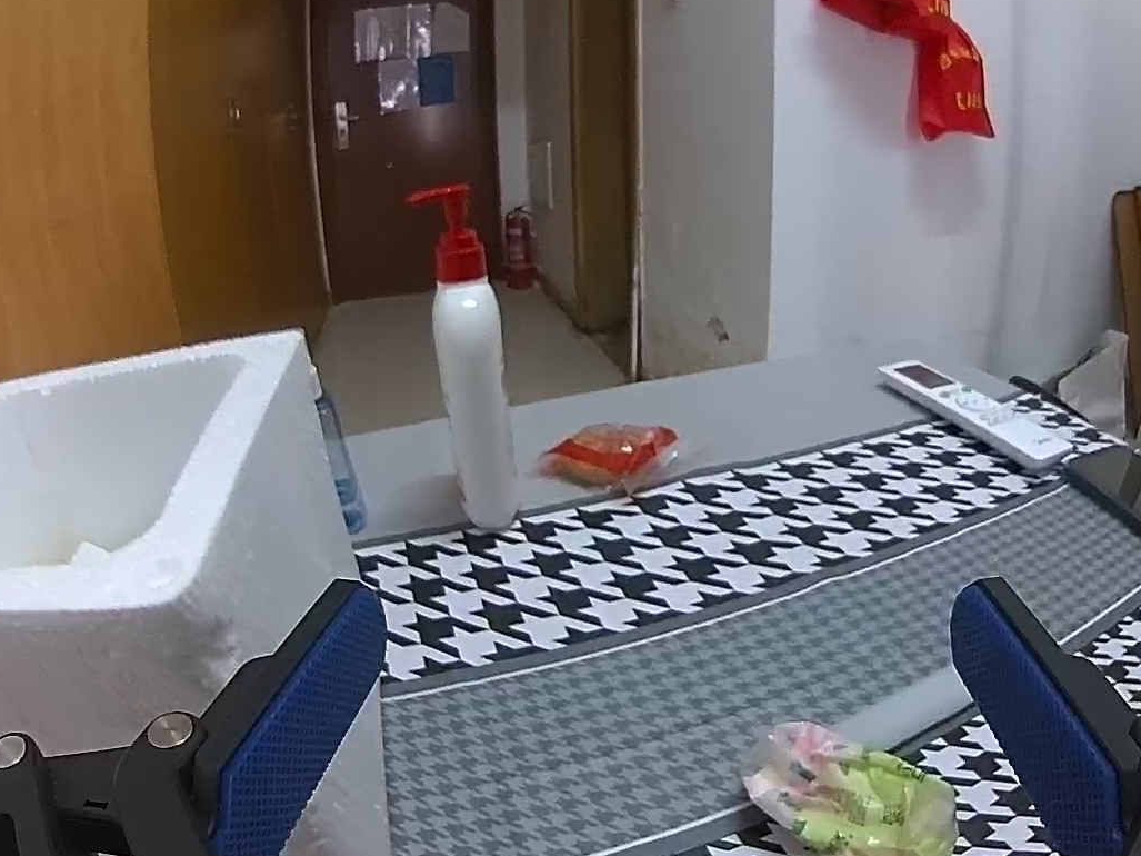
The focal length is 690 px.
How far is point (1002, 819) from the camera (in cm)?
20.3
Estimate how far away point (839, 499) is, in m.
0.425
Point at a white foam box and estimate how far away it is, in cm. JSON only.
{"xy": [96, 600], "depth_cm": 9.5}
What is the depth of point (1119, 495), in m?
0.383
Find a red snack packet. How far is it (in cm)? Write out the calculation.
Pixel: (609, 453)
Opposite edges: (542, 456), (670, 459)
Size in pixels = sqrt((670 - 542)^2 + (459 - 456)^2) = 128 px
Real size: about 8.6 cm
Distance = focal length * real size / size in pixels = 690 * 8.6 / 128 = 46.4 cm
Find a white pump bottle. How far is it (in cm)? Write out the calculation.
Pixel: (473, 389)
Opposite edges: (436, 361), (503, 351)
Size in pixels = sqrt((503 - 436)^2 + (361 - 351)^2) = 68 px
Real size: about 3.8 cm
Distance = focal length * real size / size in pixels = 690 * 3.8 / 68 = 38.6 cm
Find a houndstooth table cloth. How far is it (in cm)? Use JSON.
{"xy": [662, 589], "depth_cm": 34.9}
